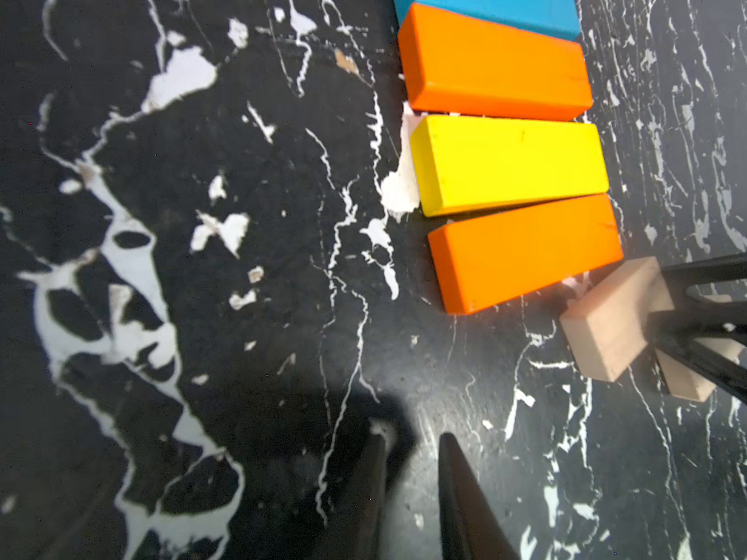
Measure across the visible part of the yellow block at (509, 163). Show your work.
Physical size: about 3.0 cm
Edge pixels: (503, 119), (515, 204)
Size in pixels = sqrt((515 - 503)^2 + (204 - 119)^2) = 86 px
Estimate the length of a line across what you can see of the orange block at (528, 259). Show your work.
Physical size: about 2.8 cm
Edge pixels: (516, 209), (536, 289)
Size in pixels = sqrt((536 - 516)^2 + (289 - 209)^2) = 82 px
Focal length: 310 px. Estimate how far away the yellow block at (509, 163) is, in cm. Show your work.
Depth = focal length * physical size / size in pixels = 310 * 3.0 / 86 = 10.8 cm
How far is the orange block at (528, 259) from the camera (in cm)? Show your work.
Depth = focal length * physical size / size in pixels = 310 * 2.8 / 82 = 10.6 cm
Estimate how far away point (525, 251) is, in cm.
11.4
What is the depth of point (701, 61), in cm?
23.0
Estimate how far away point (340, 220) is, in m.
0.103
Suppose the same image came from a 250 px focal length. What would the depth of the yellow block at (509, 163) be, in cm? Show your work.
Depth = focal length * physical size / size in pixels = 250 * 3.0 / 86 = 8.7 cm
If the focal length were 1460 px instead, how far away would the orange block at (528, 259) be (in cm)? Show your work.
Depth = focal length * physical size / size in pixels = 1460 * 2.8 / 82 = 49.9 cm
